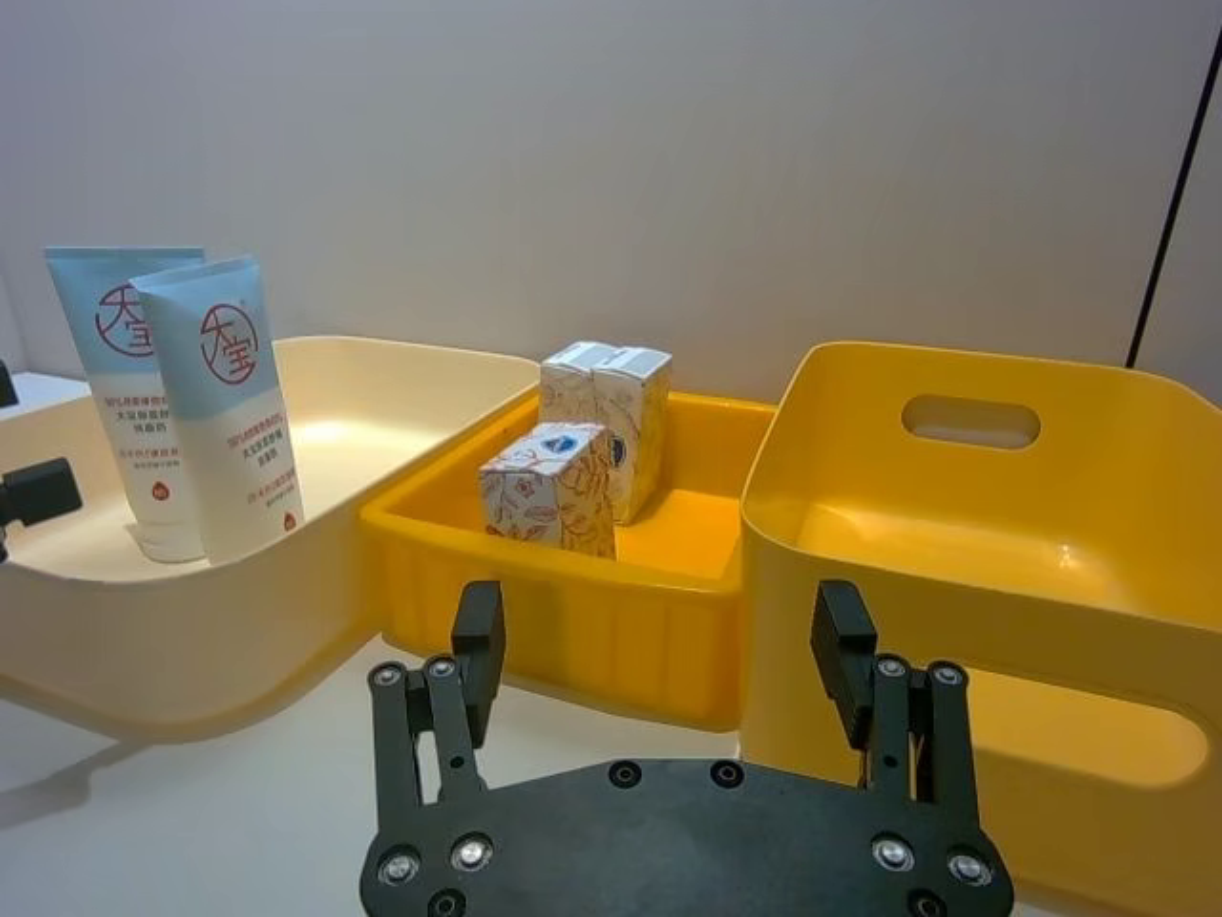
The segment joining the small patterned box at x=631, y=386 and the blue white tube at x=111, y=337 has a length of 28.2 centimetres.
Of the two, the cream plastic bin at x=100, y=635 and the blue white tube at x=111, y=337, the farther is the blue white tube.
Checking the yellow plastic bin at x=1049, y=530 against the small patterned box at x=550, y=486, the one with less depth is the small patterned box.
